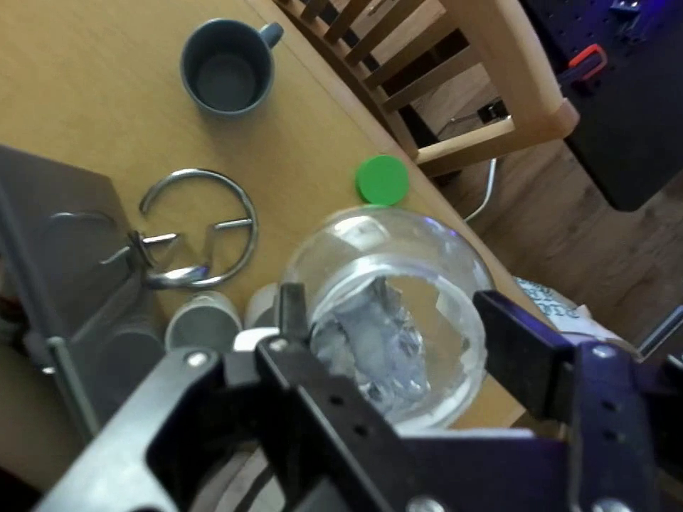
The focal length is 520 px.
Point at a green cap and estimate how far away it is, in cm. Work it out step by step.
Position in the image: (383, 180)
Endpoints: (354, 180), (408, 180)
Size in the image = 408 - 354 = 54 px
Physical size ≈ 6.3 cm
Depth = focal length × physical size / size in the image = 520 × 6.3 / 54 = 60.7 cm
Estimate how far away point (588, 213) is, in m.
1.522
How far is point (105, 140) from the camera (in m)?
0.567
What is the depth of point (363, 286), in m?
0.168
